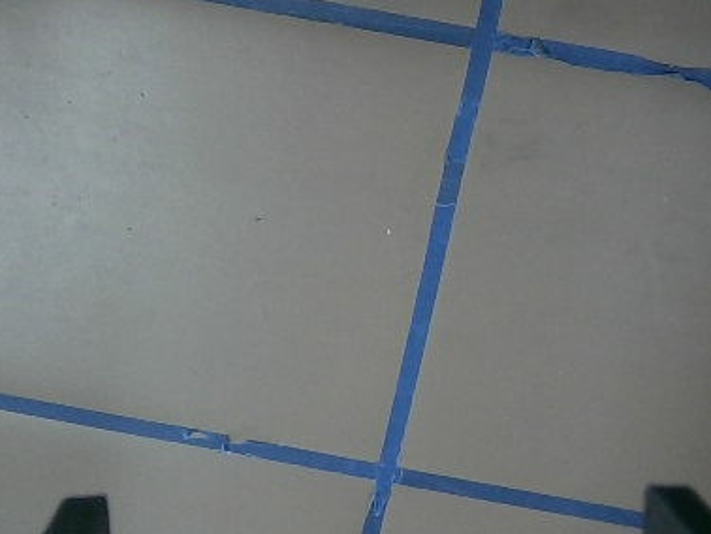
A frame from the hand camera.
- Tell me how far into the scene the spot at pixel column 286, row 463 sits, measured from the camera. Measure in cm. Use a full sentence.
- The scene depth at the spot at pixel column 286, row 463 is 49.2 cm.
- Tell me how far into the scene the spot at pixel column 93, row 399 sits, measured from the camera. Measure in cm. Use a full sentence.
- The spot at pixel column 93, row 399 lies at roughly 48.0 cm from the camera.
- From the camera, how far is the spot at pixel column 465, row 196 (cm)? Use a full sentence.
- From where the picture was taken, the spot at pixel column 465, row 196 is about 44.5 cm away.
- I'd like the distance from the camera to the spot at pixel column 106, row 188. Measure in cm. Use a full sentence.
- The camera sees the spot at pixel column 106, row 188 at a depth of 44.3 cm.
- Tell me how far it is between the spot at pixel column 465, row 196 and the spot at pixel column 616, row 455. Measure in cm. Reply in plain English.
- Straight-line distance, the spot at pixel column 465, row 196 to the spot at pixel column 616, row 455: 16.6 cm.
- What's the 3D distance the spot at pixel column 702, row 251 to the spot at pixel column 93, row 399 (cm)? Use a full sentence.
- distance from the spot at pixel column 702, row 251 to the spot at pixel column 93, row 399 is roughly 33.0 cm
